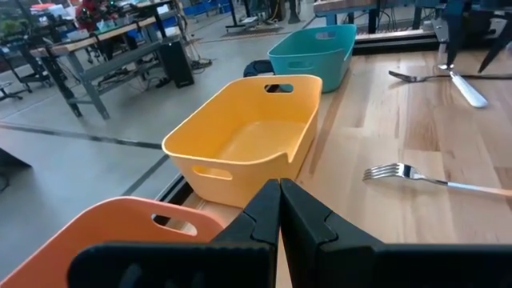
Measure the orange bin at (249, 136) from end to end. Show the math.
Actual size ≈ 20.9 cm
Edge pixels: (191, 184), (322, 84)
Apparent size = √((322 - 191)² + (184 - 84)²) = 165 px
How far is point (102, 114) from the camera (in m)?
3.104
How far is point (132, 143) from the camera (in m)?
2.420
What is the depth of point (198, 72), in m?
3.874
